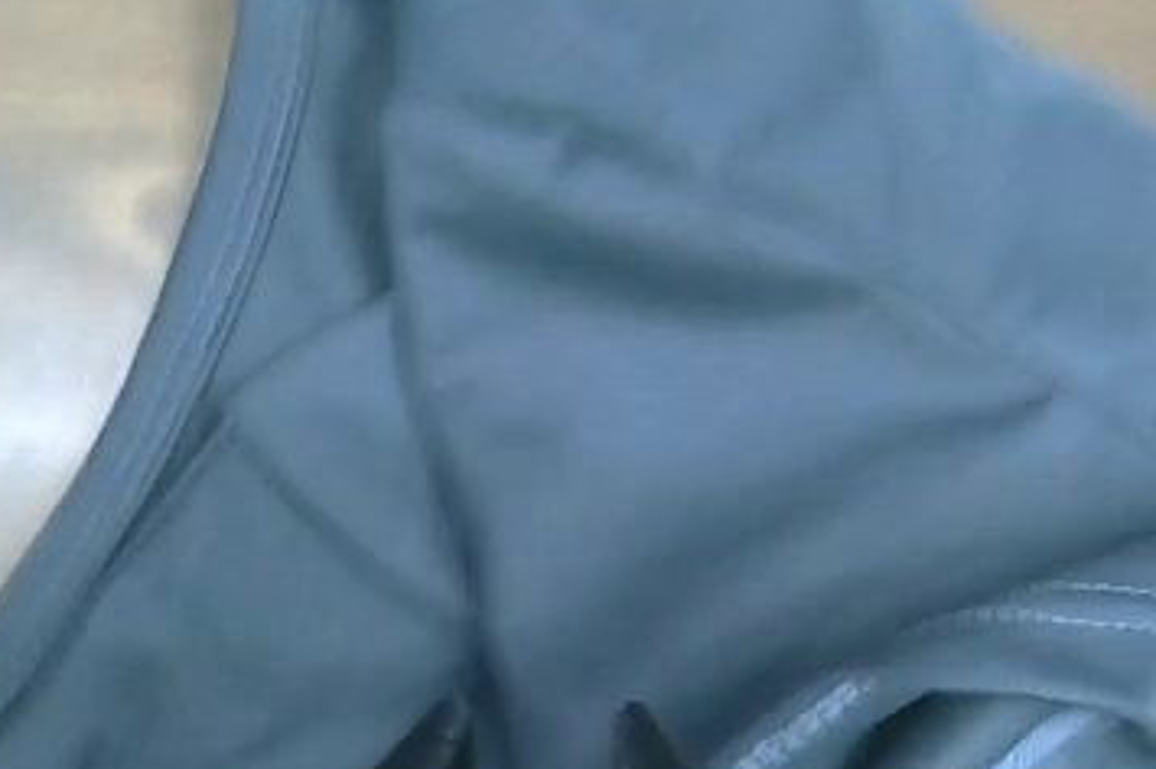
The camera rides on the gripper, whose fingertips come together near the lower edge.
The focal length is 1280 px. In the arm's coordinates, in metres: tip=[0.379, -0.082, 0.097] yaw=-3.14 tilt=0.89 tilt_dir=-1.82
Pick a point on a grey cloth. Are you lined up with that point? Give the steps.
Grey cloth: at (672, 320)
Spot straight below the gripper: (424, 671)
Error right in the picture: about 0.042 m
Error up in the picture: about 0.061 m
Picture right, in the arm's axes = (cos(yaw), sin(yaw)) = (cos(-3.14), sin(-3.14)) = (-1.000, -0.002)
Picture up, in the arm's axes = (-sin(yaw), cos(yaw)) = (0.002, -1.000)
Move = error right * picture right + error up * picture up = 0.042 * (-1.000, -0.002) + 0.061 * (0.002, -1.000) = (-0.042, -0.061) m
Target = tip + move = (0.379, -0.082) + (-0.042, -0.061) = (0.337, -0.143) m
Distance to move = sqrt((-0.042)^2 + (-0.061)^2) = 0.074 m
Lined up (within 0.02 m)? 0.074 >= 0.02, so no
